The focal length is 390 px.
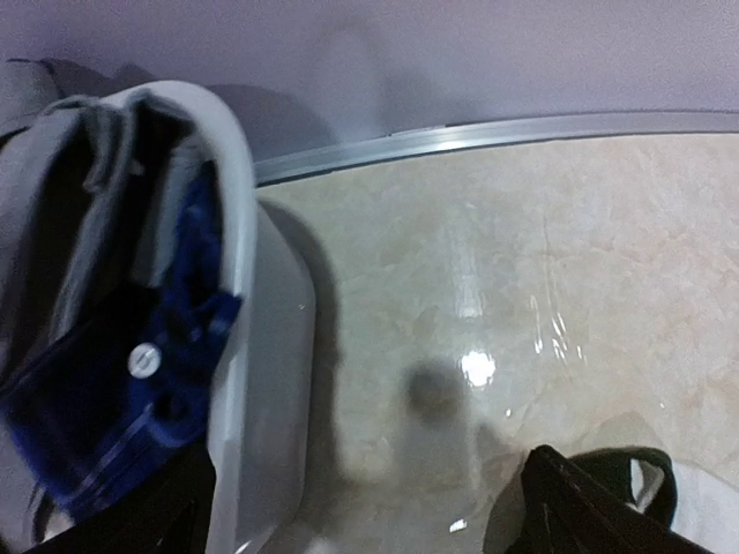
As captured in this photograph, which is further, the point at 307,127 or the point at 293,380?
the point at 307,127

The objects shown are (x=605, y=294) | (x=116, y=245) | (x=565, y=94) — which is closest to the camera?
(x=116, y=245)

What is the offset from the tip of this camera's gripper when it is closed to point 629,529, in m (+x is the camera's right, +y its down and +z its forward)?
(0.048, -0.005, -0.042)

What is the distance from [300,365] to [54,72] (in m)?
0.264

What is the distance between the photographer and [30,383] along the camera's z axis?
0.269 feet

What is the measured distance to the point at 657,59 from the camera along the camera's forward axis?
0.198m

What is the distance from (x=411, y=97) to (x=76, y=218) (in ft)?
0.745

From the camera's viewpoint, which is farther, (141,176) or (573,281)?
(573,281)

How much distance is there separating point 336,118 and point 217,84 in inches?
3.58

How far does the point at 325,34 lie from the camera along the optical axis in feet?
0.658

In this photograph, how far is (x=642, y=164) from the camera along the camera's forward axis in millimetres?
241

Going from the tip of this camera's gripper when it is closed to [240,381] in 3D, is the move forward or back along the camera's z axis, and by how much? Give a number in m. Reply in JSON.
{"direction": "forward", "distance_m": 0.025}

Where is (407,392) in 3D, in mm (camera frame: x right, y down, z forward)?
(25, 77, 239)

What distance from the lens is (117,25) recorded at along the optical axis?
167 mm

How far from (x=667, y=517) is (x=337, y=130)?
1.160 feet

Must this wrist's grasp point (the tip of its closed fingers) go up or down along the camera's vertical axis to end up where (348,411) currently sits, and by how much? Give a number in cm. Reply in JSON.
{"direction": "down", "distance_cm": 3.9}

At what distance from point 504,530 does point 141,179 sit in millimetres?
266

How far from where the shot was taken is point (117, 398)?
4.47 inches

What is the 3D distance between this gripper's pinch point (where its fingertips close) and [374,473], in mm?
156

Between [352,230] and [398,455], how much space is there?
15.6 centimetres

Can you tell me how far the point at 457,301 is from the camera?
248 millimetres

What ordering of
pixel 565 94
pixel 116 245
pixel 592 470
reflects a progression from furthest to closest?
1. pixel 565 94
2. pixel 592 470
3. pixel 116 245

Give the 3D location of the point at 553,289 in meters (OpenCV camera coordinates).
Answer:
(0.121, 0.012, 0.235)

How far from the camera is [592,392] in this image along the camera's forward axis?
21.1 centimetres

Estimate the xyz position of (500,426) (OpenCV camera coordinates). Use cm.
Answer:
(8.3, 9.6, 22.0)

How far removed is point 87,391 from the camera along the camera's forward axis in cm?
10.2

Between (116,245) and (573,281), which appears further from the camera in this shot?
(573,281)
